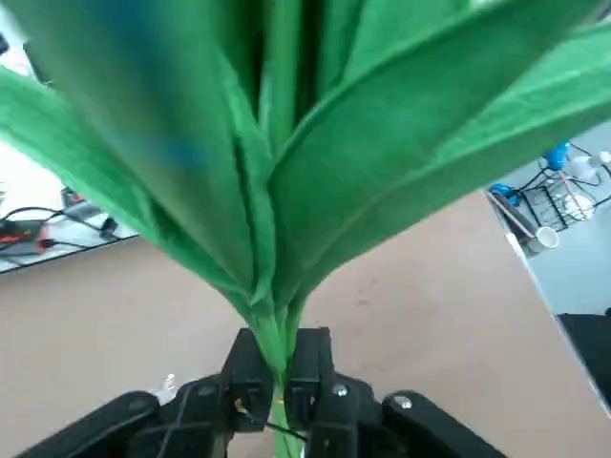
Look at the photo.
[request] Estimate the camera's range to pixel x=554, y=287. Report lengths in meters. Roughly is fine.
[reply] Roughly 1.45 m
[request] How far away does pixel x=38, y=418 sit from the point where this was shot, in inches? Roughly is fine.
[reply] Roughly 21 in
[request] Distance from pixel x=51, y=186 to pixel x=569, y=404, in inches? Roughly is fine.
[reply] Roughly 39 in
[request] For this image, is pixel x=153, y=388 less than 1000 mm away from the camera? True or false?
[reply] True
